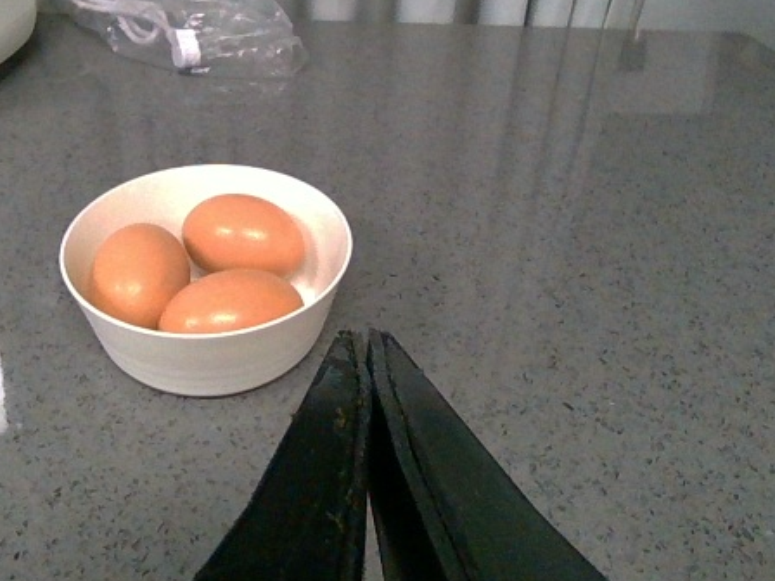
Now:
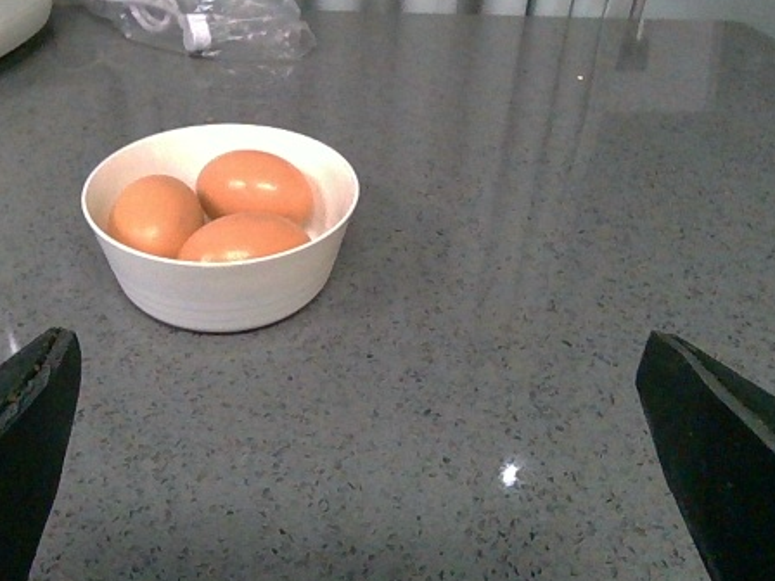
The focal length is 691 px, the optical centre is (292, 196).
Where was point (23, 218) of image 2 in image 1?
[2, 261]
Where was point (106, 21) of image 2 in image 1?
[93, 33]
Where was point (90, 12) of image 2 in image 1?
[77, 23]
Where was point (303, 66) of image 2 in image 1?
[296, 83]
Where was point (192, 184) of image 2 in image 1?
[177, 231]
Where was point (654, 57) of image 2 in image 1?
[656, 73]
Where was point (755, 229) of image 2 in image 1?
[761, 271]
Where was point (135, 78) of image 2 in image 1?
[122, 97]
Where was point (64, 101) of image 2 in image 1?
[48, 123]
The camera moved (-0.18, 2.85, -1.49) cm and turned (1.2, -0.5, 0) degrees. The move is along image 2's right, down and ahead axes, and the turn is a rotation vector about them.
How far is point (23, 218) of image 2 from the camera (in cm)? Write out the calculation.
Same point in image 1: (2, 261)
Lens distortion: small
With the camera's turn undone = (2, 261) rotated by (-1.2, 0.5, 0) degrees = (8, 275)
Parallax in y = 275 − 218 = 57 px
Pixels from centre = 275 − 196 = 79 px
Depth = (focal length × move down − pixels from centre × move ahead) ÷ parallax = (691 × 2.85 − 79 × (-1.49)) ÷ 57 = (1969.35 − (-117.71)) ÷ 57 = 2087.06 ÷ 57 = 36.6 cm
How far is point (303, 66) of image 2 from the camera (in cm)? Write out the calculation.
Same point in image 1: (296, 83)
Lens distortion: small
With the camera's turn undone = (296, 83) rotated by (-1.2, 0.5, 0) degrees = (302, 98)
Parallax in y = 98 − 66 = 32 px
Pixels from centre = 98 − 196 = -98 px
Depth = (focal length × move down − pixels from centre × move ahead) ÷ parallax = (691 × 2.85 − (-98) × (-1.49)) ÷ 32 = (1969.35 − 146.02) ÷ 32 = 1823.33 ÷ 32 = 57.0 cm
